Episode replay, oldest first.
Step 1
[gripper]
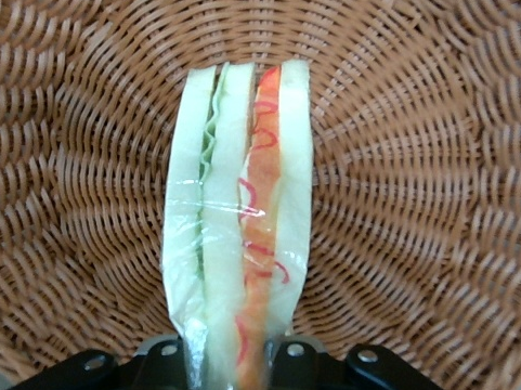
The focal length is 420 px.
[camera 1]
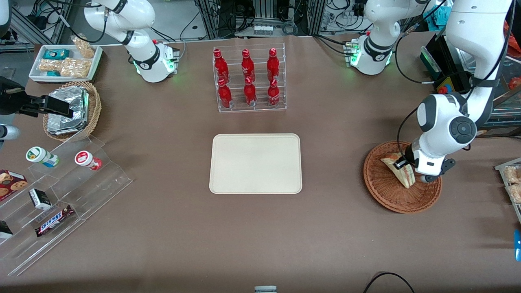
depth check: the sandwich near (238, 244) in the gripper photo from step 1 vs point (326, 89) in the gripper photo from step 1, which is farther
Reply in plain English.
When the sandwich near (238, 244) in the gripper photo from step 1 and point (326, 89) in the gripper photo from step 1 are compared by camera distance, the farther is point (326, 89) in the gripper photo from step 1.
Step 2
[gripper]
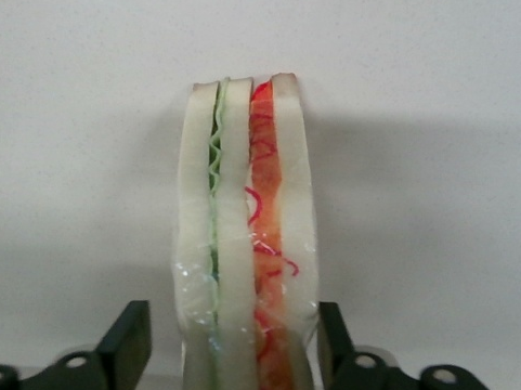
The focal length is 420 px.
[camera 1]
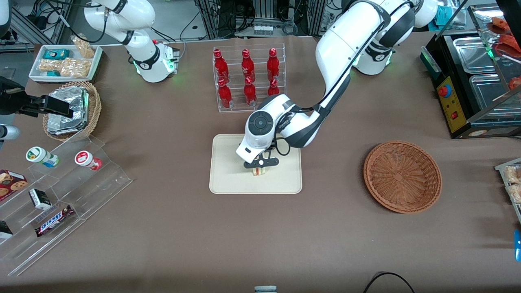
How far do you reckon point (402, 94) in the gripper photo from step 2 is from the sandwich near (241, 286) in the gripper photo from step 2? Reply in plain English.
The Euclidean distance from point (402, 94) in the gripper photo from step 2 to the sandwich near (241, 286) in the gripper photo from step 2 measures 11.7cm.
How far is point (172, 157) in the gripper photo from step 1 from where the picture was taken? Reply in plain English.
In camera coordinates, point (172, 157) in the gripper photo from step 1 has a depth of 15.0cm.
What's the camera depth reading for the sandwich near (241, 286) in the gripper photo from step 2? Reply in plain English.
In camera coordinates, the sandwich near (241, 286) in the gripper photo from step 2 has a depth of 13.7cm.
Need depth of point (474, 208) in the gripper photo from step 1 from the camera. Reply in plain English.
Point (474, 208) in the gripper photo from step 1 sits 21.2cm from the camera.
